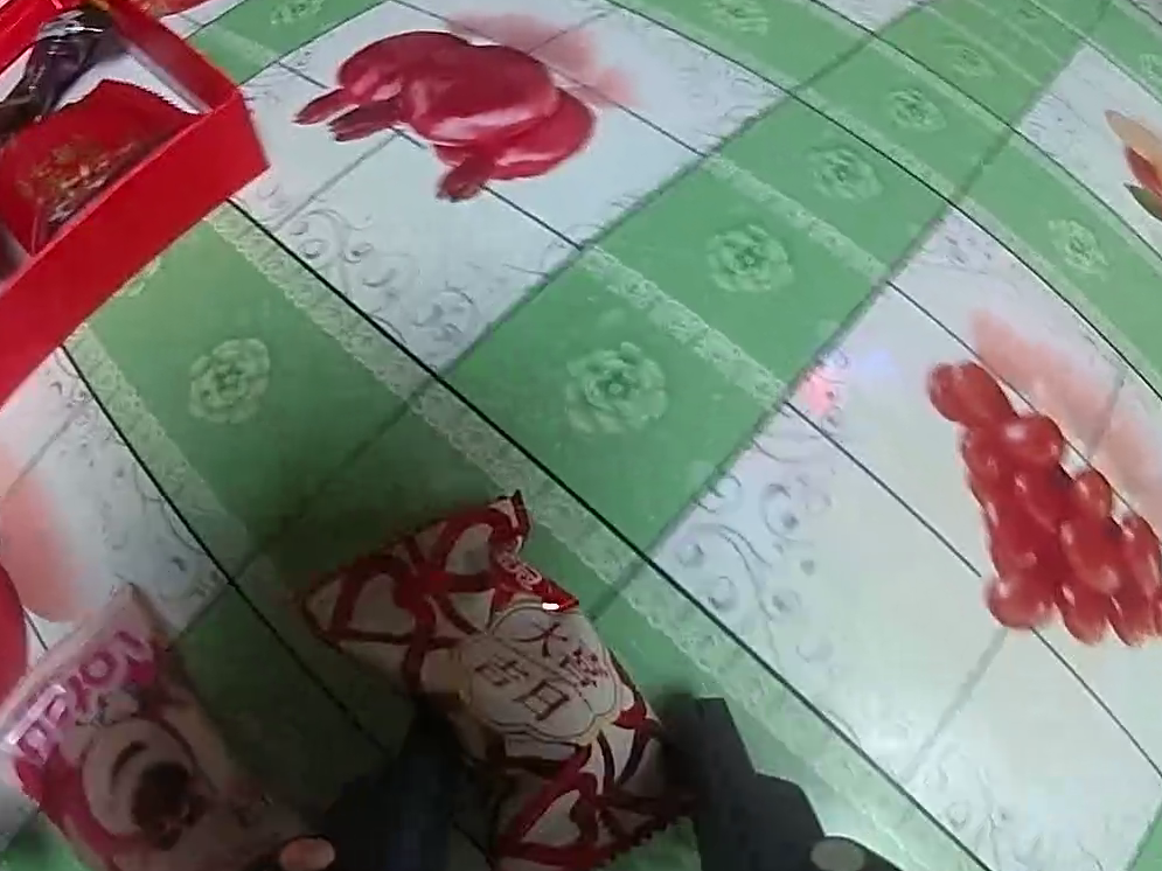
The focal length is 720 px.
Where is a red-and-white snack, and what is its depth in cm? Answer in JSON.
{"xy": [446, 607], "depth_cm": 11.5}
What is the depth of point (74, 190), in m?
0.14
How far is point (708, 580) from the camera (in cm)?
13.3
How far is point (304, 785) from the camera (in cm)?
12.2
